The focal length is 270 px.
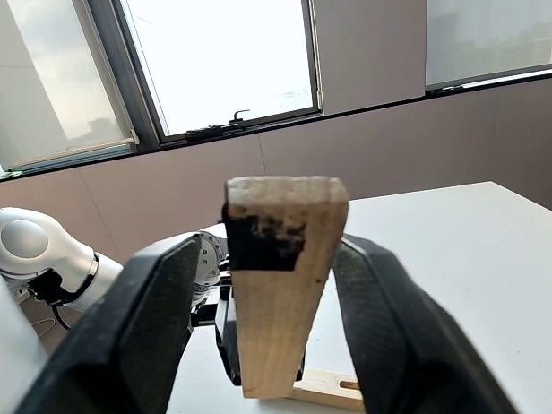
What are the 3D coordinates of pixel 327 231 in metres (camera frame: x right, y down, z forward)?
(0.014, 0.007, 0.076)

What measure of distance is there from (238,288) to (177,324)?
0.070 ft

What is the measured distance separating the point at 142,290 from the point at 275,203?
3.9 centimetres

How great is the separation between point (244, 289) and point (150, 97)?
161.3 cm

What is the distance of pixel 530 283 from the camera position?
44.0cm

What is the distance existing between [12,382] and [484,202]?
3.068ft

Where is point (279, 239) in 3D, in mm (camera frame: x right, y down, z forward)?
(1, 9, 76)

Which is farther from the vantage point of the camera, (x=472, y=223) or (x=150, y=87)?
(x=150, y=87)

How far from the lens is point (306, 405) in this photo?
1.084ft

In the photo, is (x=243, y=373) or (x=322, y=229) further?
(x=243, y=373)

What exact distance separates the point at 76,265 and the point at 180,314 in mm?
351

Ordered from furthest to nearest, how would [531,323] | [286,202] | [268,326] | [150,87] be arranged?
1. [150,87]
2. [531,323]
3. [268,326]
4. [286,202]

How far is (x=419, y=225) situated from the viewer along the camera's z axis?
671 millimetres

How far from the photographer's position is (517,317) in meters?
0.387

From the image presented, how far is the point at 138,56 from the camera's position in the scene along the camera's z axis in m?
1.376

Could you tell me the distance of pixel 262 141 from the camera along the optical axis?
1.291 m

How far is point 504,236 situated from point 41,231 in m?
0.792

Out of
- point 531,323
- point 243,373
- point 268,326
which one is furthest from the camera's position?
point 531,323

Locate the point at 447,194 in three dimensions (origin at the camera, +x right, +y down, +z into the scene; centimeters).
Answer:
(49.9, -3.7, 80.5)

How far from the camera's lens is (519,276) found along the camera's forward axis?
45.9 cm

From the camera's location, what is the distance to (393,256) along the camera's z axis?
76 mm

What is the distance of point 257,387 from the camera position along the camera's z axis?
154mm

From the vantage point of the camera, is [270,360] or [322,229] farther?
[270,360]
